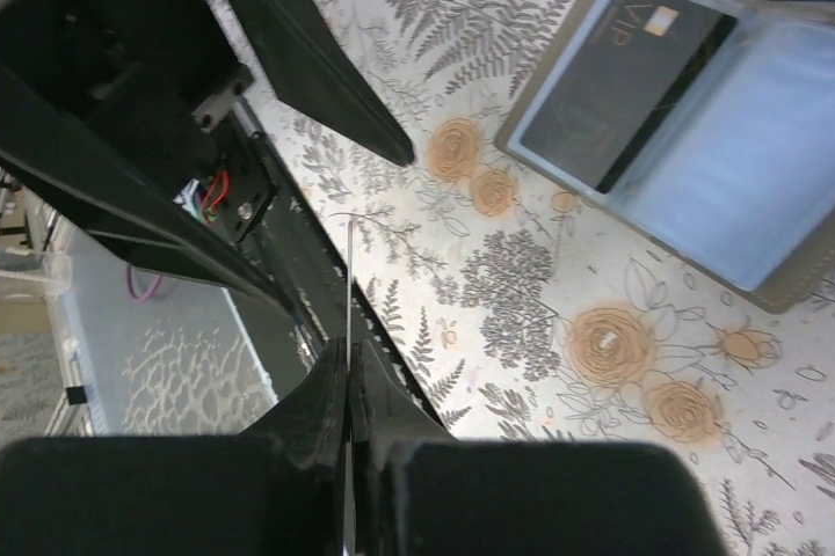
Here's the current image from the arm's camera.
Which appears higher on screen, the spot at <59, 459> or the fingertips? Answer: In the 2D image, the fingertips appear higher than the spot at <59, 459>.
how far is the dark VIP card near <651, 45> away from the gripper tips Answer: 199 millimeters, roughly.
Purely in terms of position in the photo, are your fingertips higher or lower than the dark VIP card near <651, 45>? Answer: In the photo, the fingertips appear lower than the dark VIP card near <651, 45>.
